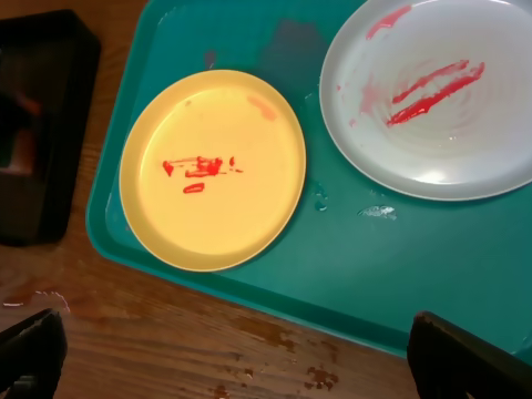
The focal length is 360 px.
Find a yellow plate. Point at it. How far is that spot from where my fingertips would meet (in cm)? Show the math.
Where the fingertips would meet: pixel (234, 329), depth ≈ 9.5 cm
Yellow plate: pixel (212, 164), depth ≈ 34.6 cm
Forward = object depth - fingertip depth = 34.6 - 9.5 = 25.1 cm
Right of the fingertips ≈ -2.2 cm
Down from the fingertips ≈ -6.7 cm
Straight-line distance = sqrt(forward^2 + right^2 + down^2) = sqrt(25.1^2 + (-2.2)^2 + (-6.7)^2) = 26.1 cm
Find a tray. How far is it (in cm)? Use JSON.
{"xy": [382, 255], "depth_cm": 28.2}
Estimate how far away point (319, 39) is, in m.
0.33
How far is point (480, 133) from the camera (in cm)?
27.1
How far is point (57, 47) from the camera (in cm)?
45.5
